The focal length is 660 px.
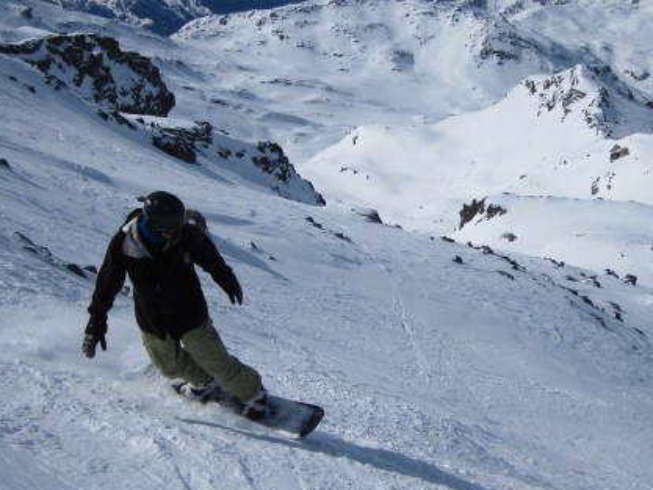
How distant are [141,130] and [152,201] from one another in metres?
34.3

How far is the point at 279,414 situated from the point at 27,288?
4369mm

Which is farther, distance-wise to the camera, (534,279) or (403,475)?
(534,279)

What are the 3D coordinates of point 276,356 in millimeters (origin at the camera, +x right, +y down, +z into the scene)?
(-732, 1649, 9907)

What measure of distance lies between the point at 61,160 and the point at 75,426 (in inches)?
639

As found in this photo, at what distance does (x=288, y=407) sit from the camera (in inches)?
264

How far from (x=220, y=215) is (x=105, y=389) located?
13.2 metres

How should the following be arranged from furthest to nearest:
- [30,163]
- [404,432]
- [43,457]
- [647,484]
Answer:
[30,163]
[647,484]
[404,432]
[43,457]

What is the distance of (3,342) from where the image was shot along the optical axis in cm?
720

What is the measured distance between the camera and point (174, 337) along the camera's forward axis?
6.24m

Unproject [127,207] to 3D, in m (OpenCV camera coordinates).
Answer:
(-4.93, -0.95, 16.81)

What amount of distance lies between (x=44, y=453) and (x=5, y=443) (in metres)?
0.28

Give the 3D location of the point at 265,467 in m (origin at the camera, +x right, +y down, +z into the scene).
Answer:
(-0.53, 1.96, 5.91)

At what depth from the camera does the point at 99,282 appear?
20.0 ft

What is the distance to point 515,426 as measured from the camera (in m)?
10.3

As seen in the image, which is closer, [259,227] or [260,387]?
[260,387]

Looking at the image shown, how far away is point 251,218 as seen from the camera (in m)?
20.0

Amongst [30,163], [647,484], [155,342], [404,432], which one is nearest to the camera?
[155,342]

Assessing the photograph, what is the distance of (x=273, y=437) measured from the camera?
6632 mm

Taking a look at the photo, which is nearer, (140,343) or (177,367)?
(177,367)

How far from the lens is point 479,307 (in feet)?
55.1

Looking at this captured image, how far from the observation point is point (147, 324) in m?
6.23

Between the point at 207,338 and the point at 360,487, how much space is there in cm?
197
